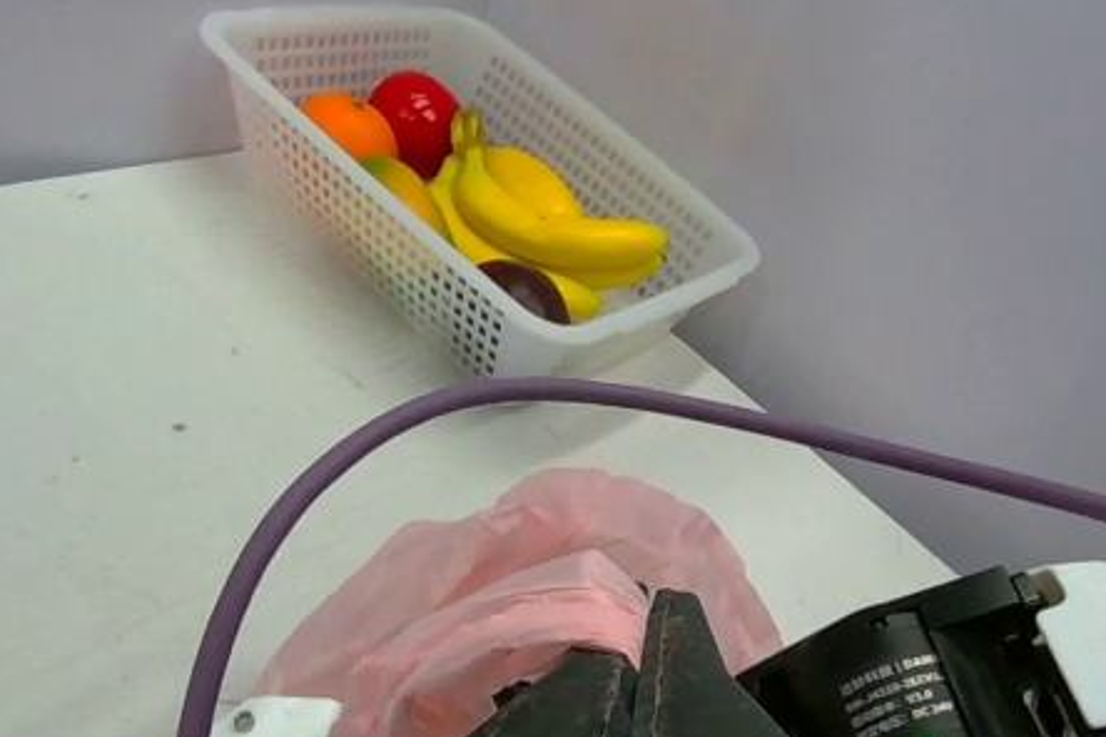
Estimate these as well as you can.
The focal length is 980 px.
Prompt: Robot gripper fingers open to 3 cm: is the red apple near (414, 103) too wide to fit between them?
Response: yes

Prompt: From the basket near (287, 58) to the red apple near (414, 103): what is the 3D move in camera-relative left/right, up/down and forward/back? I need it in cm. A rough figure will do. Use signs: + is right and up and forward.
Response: [8, -2, 4]

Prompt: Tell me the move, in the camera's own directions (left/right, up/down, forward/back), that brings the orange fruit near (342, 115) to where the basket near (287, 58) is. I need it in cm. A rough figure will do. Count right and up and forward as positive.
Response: [-4, 5, 1]

